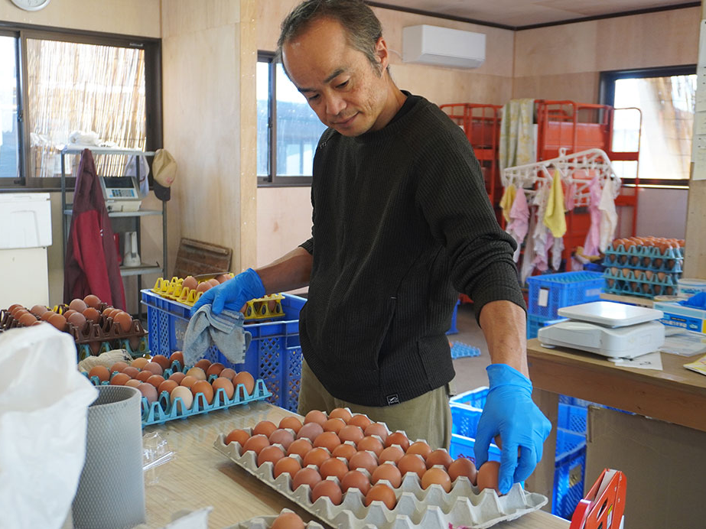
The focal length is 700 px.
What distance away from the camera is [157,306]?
2.49 meters

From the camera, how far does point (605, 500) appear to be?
1.04 meters

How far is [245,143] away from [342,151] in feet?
10.6

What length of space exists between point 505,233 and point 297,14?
25.3 inches

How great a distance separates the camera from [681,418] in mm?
2204

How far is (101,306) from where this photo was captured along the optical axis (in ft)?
8.17

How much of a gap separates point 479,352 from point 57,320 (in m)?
4.15

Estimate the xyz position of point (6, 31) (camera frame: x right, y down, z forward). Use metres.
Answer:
(-2.57, -1.73, 5.19)

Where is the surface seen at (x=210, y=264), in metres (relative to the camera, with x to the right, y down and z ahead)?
(-1.07, 0.00, 5.27)

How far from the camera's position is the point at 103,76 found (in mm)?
5714

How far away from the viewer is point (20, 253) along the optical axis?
15.3ft

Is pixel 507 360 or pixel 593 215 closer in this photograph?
pixel 507 360

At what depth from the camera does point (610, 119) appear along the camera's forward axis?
24.2 ft

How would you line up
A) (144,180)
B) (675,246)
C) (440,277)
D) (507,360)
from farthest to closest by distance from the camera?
(144,180) > (675,246) > (440,277) > (507,360)

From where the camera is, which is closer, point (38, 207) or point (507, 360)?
point (507, 360)

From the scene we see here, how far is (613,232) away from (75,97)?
461cm

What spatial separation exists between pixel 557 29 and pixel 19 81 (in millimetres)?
5536

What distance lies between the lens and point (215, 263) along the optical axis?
5234 mm

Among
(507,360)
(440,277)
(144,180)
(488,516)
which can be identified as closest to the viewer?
(488,516)

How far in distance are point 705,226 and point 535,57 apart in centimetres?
547

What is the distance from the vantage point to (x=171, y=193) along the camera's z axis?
5.98m

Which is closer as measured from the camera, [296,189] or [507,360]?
[507,360]

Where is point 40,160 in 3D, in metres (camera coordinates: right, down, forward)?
(-2.43, -0.81, 5.44)
